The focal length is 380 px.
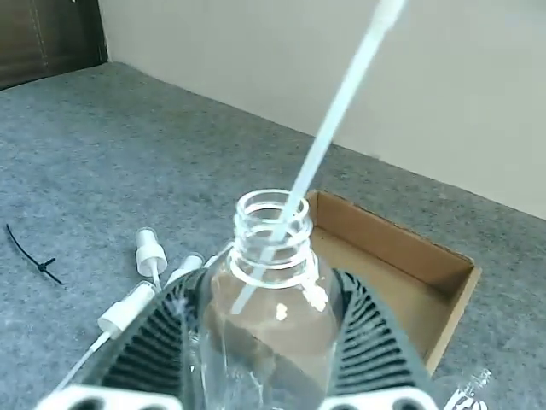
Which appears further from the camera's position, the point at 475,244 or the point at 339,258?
the point at 475,244

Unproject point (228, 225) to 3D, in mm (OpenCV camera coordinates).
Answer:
(-52, 20, 370)

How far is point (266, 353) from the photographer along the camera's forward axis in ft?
0.326

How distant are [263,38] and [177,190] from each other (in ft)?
0.791

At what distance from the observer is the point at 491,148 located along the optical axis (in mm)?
412

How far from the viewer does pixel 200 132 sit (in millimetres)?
515

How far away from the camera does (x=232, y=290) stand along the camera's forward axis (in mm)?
100

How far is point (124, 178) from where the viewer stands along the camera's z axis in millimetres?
422

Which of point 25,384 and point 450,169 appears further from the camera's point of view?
point 450,169

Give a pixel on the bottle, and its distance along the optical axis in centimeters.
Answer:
[269,337], 9.8 centimeters

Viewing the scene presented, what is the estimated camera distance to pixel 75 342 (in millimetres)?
264

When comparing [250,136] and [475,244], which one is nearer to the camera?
[475,244]

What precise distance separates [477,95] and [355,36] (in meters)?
0.147

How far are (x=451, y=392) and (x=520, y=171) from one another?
0.856 ft

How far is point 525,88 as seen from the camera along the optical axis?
36.9 cm

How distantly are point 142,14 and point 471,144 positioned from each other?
1.709ft

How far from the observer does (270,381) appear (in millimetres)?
102

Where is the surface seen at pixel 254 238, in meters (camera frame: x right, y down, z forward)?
(-0.007, 0.008, 0.093)
